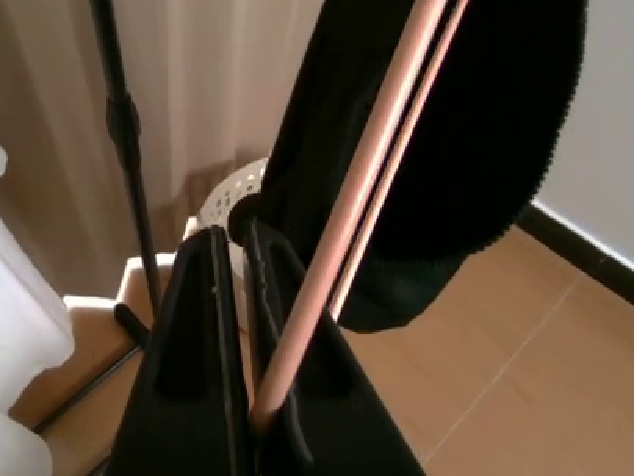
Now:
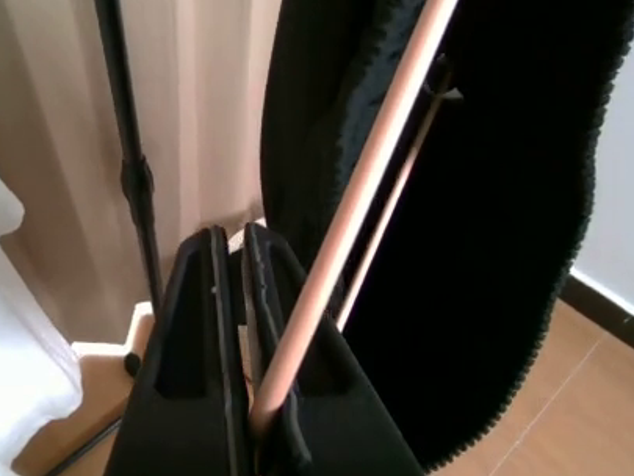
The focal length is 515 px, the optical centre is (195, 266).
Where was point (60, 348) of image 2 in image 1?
[50, 299]
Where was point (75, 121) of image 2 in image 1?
[56, 64]
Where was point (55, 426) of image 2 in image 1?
[49, 375]
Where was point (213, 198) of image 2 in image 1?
[201, 146]
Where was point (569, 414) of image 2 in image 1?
[545, 352]
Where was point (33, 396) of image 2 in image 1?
[26, 345]
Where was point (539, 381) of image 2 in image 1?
[518, 321]
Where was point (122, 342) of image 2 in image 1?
[114, 296]
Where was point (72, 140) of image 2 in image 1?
[54, 84]
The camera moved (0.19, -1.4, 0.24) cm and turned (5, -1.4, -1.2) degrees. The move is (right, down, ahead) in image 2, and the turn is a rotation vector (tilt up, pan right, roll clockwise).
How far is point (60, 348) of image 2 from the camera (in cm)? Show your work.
Match in image 1: (50, 299)
Lens distortion: small
Corrected for the turn = (50, 299) rotated by (-5, 1.4, 1.2) degrees = (61, 341)
Parallax in y = 341 - 348 = -7 px, too small to triangulate
Estimated depth ≈ 83.7 cm
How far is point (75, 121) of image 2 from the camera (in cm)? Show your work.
Match in image 1: (56, 64)
Lens distortion: small
Corrected for the turn = (56, 64) rotated by (-5, 1.4, 1.2) degrees = (77, 113)
Parallax in y = 113 - 121 = -8 px, too small to triangulate
Estimated depth ≈ 78.7 cm
